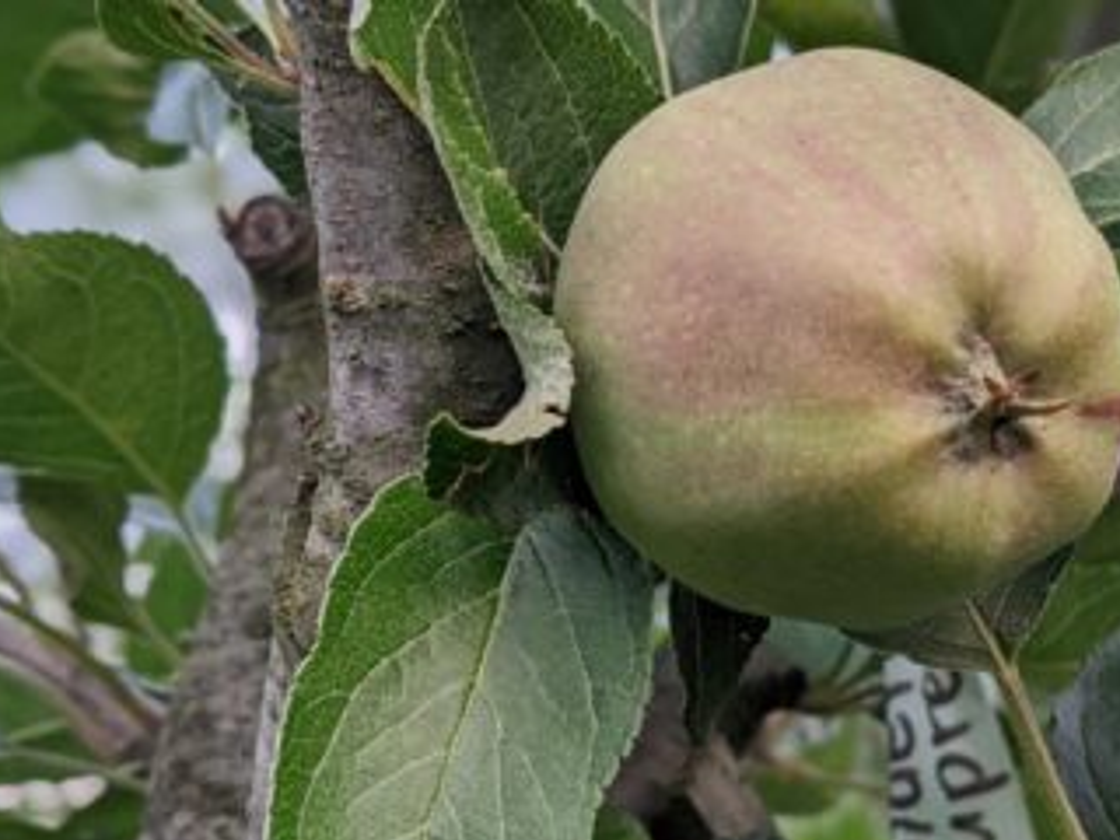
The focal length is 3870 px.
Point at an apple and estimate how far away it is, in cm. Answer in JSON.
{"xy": [841, 344], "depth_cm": 43.8}
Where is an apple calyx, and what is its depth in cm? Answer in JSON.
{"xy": [995, 407], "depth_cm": 44.2}
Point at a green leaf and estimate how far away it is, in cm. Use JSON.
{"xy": [57, 358], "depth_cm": 65.3}
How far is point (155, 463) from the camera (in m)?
0.685
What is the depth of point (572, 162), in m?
0.482
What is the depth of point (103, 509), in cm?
69.4
